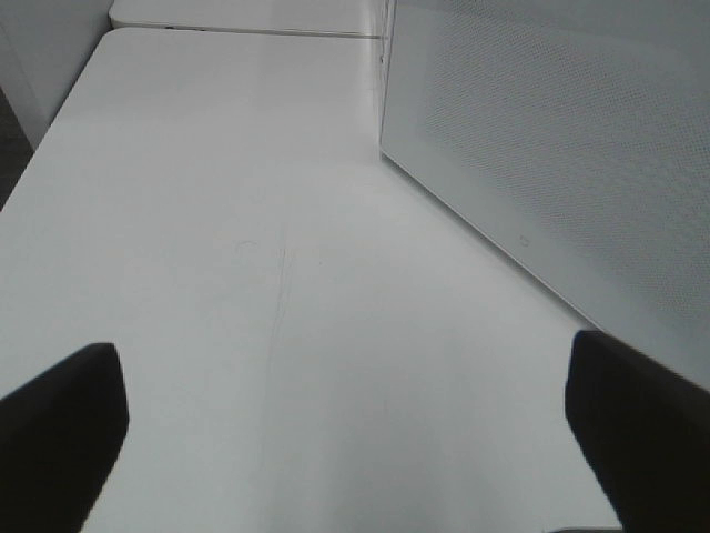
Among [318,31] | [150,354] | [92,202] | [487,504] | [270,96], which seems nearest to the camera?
[487,504]

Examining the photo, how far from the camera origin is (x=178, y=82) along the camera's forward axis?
24.38 inches

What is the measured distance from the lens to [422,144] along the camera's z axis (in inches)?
19.45

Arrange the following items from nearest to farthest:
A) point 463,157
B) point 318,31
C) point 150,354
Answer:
point 150,354 → point 463,157 → point 318,31

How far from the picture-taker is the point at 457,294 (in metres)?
0.434

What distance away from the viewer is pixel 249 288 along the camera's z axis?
433 mm

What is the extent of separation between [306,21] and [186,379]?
51.4 centimetres

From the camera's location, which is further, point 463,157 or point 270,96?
point 270,96

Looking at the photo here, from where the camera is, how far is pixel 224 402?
1.213ft

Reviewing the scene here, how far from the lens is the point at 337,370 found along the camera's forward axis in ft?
1.272

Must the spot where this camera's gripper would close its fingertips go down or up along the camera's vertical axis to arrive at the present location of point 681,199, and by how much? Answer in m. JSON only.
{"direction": "up", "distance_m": 0.056}

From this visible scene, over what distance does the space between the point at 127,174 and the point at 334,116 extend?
0.711 feet

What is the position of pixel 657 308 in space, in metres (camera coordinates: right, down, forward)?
(0.199, 0.043, 0.361)

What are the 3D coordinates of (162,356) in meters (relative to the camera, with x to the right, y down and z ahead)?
(-0.135, 0.081, 0.391)

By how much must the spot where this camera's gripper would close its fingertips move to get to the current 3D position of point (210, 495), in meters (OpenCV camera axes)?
(-0.085, 0.120, 0.209)

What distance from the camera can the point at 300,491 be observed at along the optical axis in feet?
1.092

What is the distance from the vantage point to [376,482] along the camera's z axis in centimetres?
33.8

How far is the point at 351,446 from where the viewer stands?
352 millimetres

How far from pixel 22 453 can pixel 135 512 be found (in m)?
0.279

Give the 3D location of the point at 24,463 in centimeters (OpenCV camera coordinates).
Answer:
(-5.1, 3.4, 8.6)

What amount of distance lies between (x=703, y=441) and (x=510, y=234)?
380 mm

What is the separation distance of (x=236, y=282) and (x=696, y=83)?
32.8 centimetres

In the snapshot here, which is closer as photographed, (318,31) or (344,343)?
(344,343)

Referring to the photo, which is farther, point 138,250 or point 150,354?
point 138,250

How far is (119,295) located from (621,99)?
37.2cm

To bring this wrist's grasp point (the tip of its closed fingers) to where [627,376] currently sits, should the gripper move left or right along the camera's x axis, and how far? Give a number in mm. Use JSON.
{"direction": "right", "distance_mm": 50}

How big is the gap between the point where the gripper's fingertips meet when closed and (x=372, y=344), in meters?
0.285
